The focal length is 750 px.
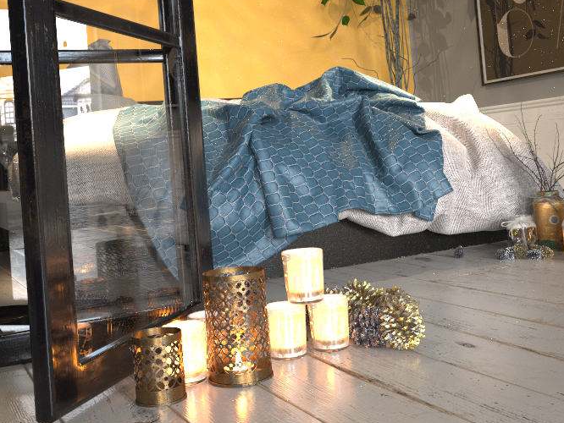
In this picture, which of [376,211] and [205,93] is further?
[205,93]

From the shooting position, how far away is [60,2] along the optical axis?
1217 millimetres

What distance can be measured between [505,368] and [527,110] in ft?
11.0

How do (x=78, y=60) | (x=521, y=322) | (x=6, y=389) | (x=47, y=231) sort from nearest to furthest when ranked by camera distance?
(x=47, y=231) < (x=78, y=60) < (x=6, y=389) < (x=521, y=322)

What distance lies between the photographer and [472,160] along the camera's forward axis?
268 centimetres

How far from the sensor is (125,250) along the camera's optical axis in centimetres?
140

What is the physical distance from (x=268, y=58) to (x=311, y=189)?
103 inches

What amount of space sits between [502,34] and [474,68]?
338 millimetres

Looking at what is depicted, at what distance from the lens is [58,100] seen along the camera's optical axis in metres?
1.20

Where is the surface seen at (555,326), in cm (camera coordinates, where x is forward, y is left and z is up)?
(153, -55, -23)

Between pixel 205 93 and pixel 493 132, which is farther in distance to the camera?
pixel 205 93

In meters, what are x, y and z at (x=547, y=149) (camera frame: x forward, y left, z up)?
(4.26, -1.52, 0.36)

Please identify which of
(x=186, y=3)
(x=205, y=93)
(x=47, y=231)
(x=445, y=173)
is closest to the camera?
(x=47, y=231)

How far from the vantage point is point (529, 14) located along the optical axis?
13.8 ft

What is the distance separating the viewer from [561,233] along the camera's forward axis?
97.7 inches

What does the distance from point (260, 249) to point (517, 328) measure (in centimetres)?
93

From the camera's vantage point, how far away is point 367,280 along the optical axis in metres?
2.24

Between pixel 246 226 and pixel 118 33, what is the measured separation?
0.93 m

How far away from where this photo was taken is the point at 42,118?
1155 mm

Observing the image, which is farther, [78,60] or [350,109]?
[350,109]

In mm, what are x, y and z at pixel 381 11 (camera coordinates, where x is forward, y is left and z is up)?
(4675, -636, 1275)

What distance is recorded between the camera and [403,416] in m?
1.10

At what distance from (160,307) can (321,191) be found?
0.90 metres
